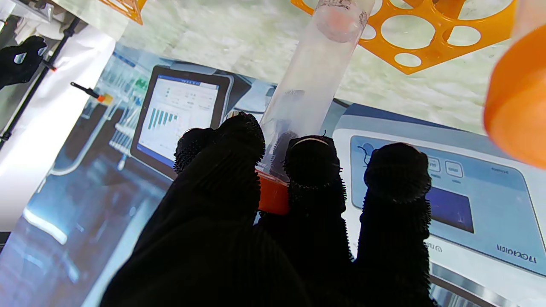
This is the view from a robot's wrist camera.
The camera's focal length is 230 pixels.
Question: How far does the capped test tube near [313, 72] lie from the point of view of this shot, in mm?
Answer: 127 mm.

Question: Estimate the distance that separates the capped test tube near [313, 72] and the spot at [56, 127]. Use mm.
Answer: 1495 mm.

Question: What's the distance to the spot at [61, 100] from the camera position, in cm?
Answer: 114.3 cm.

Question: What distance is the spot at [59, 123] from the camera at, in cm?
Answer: 114.2 cm.

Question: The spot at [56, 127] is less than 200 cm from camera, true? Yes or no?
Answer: Yes.

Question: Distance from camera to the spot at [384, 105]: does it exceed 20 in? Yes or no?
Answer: No.

